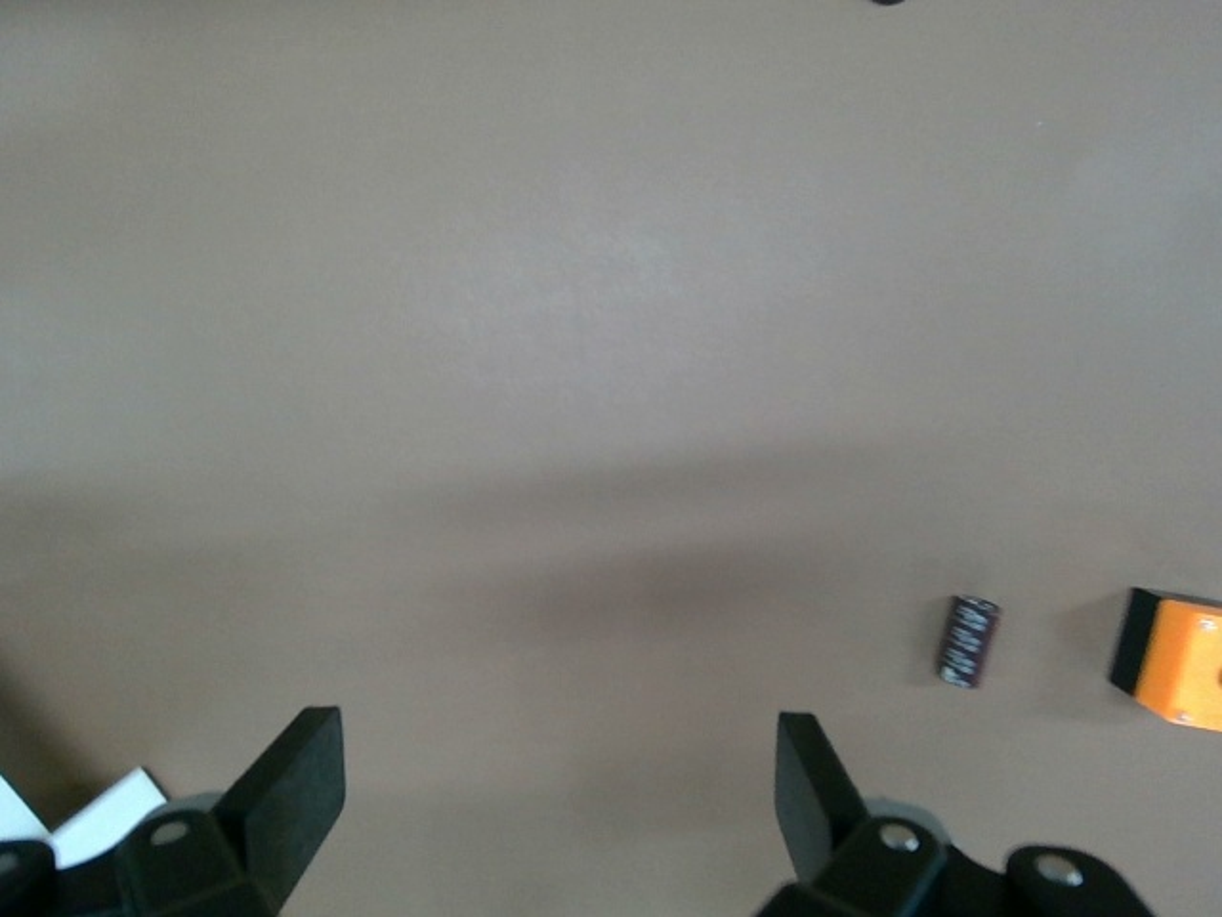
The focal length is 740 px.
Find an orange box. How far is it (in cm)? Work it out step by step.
Pixel: (1175, 660)
Edges: (1162, 717), (1182, 596)
Span in the image = sqrt((1182 - 1162)**2 + (717 - 596)**2) = 123 px
Actual span ~ 8.3 cm
Depth = focal length * actual span / span in the image = 740 * 8.3 / 123 = 49.9 cm
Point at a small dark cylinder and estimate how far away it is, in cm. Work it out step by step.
Pixel: (972, 639)
Edges: (956, 684), (977, 599)
Span in the image = sqrt((977 - 956)**2 + (684 - 599)**2) = 88 px
Actual span ~ 6.4 cm
Depth = focal length * actual span / span in the image = 740 * 6.4 / 88 = 53.8 cm
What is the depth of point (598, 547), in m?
0.546
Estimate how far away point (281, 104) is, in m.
0.508
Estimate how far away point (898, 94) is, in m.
0.503
